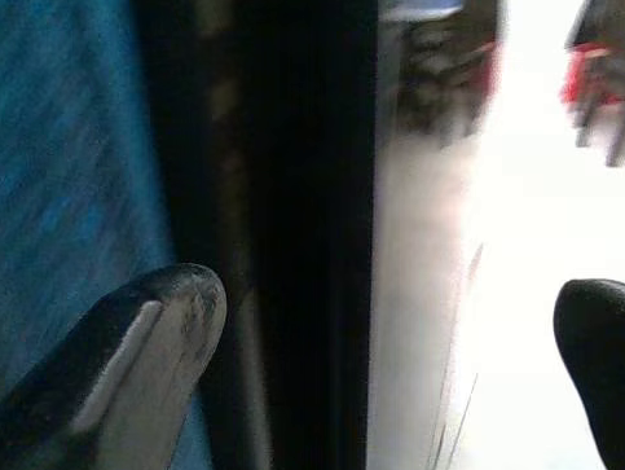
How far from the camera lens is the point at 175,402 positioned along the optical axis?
8.1 cm

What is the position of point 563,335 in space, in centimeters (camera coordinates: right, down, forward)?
(4.8, 1.9, 9.7)

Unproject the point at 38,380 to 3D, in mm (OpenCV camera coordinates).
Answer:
(-33, 17, 64)

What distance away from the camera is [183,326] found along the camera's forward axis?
8.1 centimetres

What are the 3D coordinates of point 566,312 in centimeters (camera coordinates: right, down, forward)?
(4.8, 1.5, 9.6)

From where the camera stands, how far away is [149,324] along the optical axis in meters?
0.071

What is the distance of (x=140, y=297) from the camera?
77mm

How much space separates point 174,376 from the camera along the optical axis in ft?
0.259

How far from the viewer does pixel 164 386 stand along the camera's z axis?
0.248 feet

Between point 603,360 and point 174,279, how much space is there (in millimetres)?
71

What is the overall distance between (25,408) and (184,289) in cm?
2.9

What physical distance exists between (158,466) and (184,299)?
0.024m

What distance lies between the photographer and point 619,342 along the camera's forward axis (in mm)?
79

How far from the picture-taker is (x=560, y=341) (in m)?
0.098

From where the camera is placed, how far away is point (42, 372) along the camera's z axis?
0.212ft
